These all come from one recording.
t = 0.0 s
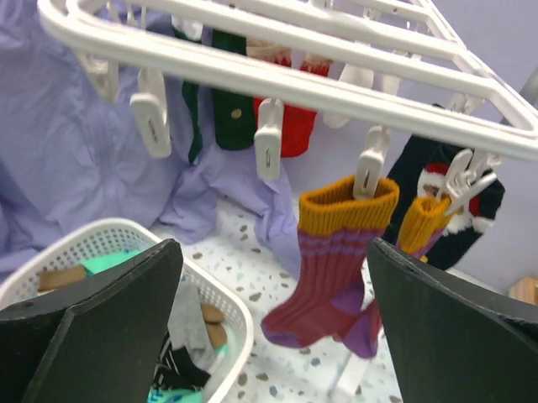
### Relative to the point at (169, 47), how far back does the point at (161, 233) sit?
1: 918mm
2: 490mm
2

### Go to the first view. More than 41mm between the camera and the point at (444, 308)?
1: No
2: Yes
2

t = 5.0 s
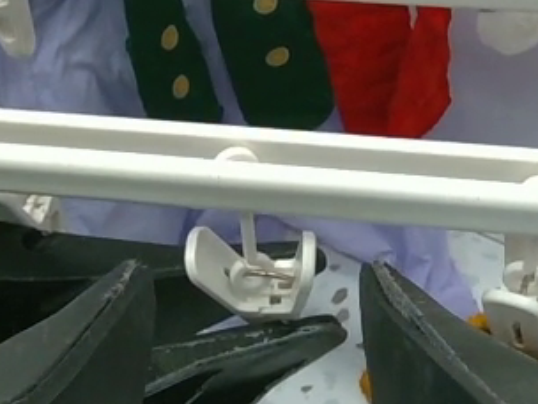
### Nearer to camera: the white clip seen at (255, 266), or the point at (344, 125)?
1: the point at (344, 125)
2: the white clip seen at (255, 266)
2

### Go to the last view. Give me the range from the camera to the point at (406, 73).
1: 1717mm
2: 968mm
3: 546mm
3

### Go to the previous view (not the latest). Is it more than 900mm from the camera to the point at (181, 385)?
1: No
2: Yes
1

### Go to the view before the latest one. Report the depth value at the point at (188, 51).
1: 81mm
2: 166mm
2

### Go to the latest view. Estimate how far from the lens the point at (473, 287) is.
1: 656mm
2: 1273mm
1

